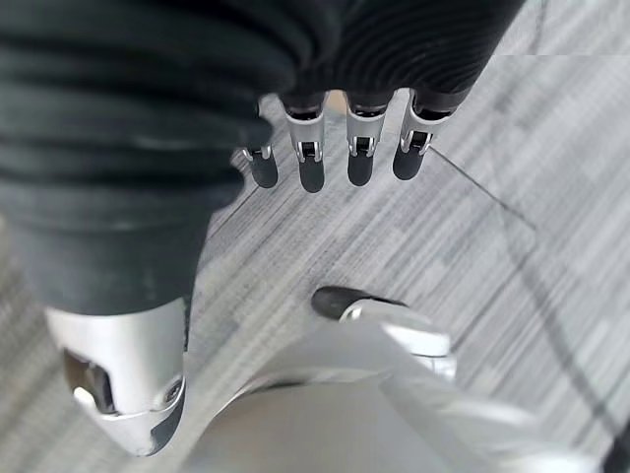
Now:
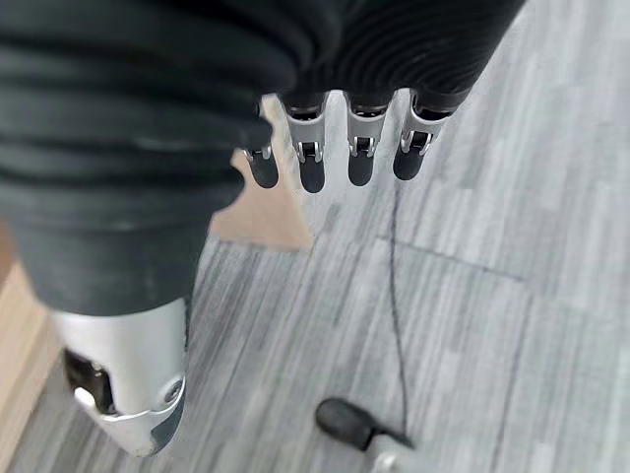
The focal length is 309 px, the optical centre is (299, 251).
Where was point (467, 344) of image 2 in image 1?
[459, 261]
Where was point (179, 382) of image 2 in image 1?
on the gripper
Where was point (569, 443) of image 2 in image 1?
[516, 381]
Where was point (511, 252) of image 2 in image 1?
[536, 199]
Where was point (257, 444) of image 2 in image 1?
[240, 272]
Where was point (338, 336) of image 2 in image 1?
[345, 212]
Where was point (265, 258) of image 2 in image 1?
hidden
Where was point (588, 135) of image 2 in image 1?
out of view
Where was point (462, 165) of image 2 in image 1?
[525, 105]
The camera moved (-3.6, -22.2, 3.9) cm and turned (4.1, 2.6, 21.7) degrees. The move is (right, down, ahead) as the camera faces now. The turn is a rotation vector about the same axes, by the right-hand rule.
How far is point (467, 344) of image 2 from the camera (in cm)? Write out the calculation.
Match in image 1: (459, 261)
Lens distortion: small
Corrected for the turn = (459, 261) rotated by (-4.1, -2.6, -21.7) degrees = (438, 226)
Shift in y = 226 - 344 = -118 px
Pixels from centre = 226 - 251 = -25 px
Depth = (focal length * move down - pixels from centre * move ahead) / shift = (309 * (-22.2) - (-25) * 3.9) / (-118) = (-6859.8 - (-97.5)) / (-118) = -6762.3 / (-118) = 57.3 cm
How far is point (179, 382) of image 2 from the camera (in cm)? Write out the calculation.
Match in image 1: it moves with the camera, so can't triangulate
Depth by eye ≈ 9.1 cm
